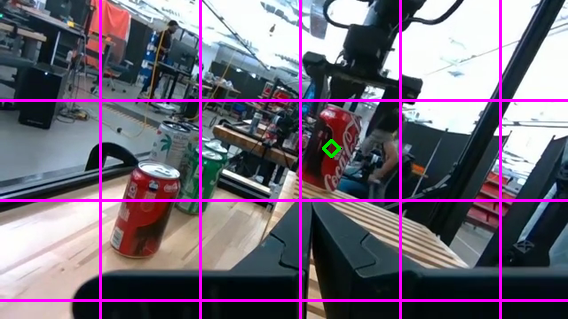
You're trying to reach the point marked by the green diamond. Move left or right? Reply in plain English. I'm going with right.
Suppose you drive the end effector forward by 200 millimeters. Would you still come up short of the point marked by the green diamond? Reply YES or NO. YES
